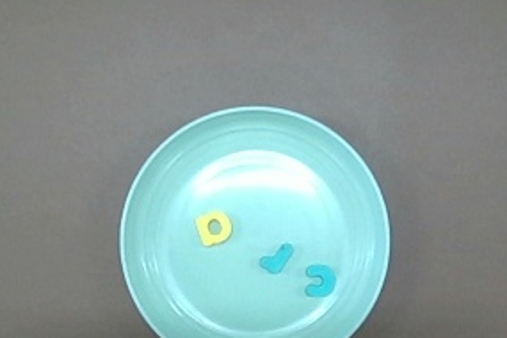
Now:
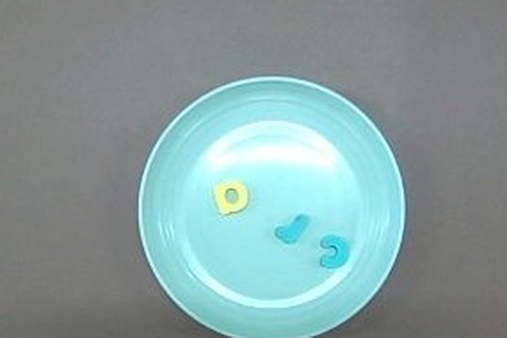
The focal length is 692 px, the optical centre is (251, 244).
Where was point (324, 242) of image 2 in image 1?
[310, 271]
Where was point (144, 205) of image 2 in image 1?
[126, 239]
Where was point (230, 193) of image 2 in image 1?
[213, 224]
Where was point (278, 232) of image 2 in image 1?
[262, 262]
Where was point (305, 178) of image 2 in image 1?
[288, 207]
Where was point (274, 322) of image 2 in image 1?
out of view
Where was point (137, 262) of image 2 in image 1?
[122, 296]
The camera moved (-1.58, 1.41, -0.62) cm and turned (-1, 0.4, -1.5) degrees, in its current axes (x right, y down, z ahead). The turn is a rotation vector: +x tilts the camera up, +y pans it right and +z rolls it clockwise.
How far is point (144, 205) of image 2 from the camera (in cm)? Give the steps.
Match in image 1: (126, 239)
Lens distortion: small
Without the rotation = (126, 239) rotated by (1, -0.4, 1.5) degrees = (121, 224)
Disparity in x = 121 − 144 = -23 px
Pixels from centre = 121 − 251 = -130 px
Depth = (focal length × move right − pixels from centre × move ahead) ÷ disparity = (692 × (-1.58) − (-130) × (-0.62)) ÷ (-23) = (-1093.36 − 80.6) ÷ (-23) = -1173.96 ÷ (-23) = 51.0 cm
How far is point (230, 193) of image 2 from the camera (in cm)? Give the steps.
Match in image 1: (213, 224)
Lens distortion: small
Without the rotation = (213, 224) rotated by (1, -0.4, 1.5) degrees = (209, 211)
Disparity in x = 209 − 230 = -21 px
Pixels from centre = 209 − 251 = -42 px
Depth = (focal length × move right − pixels from centre × move ahead) ÷ disparity = (692 × (-1.58) − (-42) × (-0.62)) ÷ (-21) = (-1093.36 − 26.04) ÷ (-21) = -1119.4 ÷ (-21) = 53.3 cm
